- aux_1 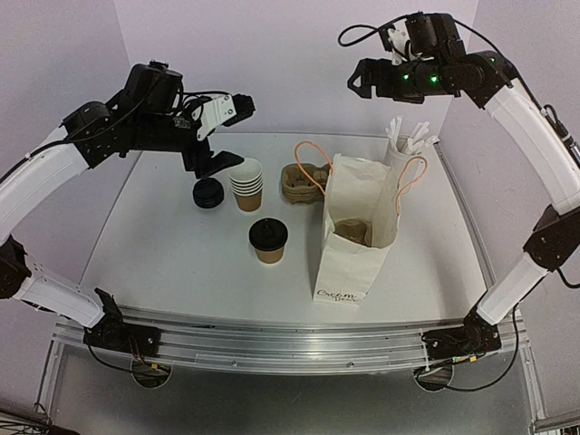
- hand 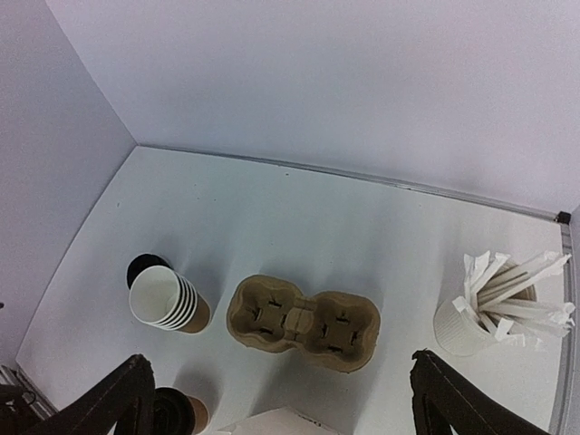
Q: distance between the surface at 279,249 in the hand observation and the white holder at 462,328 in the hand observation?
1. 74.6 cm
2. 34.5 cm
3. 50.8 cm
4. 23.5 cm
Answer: 2
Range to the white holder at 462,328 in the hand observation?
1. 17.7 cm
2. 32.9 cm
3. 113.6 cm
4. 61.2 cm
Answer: 2
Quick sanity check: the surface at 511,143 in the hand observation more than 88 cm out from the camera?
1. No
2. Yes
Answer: 1
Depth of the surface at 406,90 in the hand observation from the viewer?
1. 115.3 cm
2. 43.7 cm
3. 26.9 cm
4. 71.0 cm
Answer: 2
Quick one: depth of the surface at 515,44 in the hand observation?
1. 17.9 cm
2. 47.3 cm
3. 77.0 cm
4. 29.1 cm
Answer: 4
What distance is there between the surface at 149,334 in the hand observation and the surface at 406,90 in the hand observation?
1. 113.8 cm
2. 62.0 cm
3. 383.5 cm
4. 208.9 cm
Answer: 2
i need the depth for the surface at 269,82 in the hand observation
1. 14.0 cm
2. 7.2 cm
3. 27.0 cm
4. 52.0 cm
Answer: 4
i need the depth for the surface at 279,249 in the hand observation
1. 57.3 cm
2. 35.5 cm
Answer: 1
